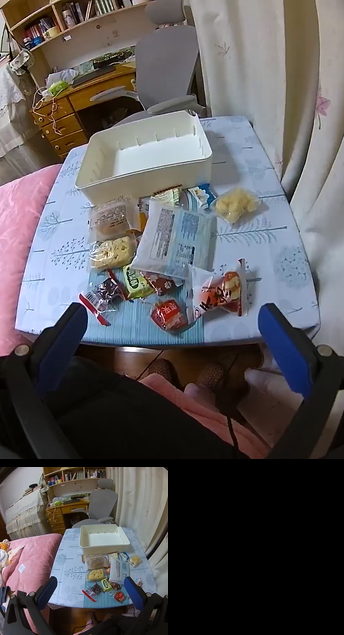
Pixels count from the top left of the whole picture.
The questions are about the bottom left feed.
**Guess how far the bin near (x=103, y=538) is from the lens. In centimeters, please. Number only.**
61.4

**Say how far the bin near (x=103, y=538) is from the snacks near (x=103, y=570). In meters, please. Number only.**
0.295

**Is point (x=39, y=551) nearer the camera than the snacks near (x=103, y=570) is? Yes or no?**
No

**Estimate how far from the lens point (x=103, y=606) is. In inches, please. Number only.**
11.9

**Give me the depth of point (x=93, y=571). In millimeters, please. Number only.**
409

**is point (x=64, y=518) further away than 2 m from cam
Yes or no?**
No

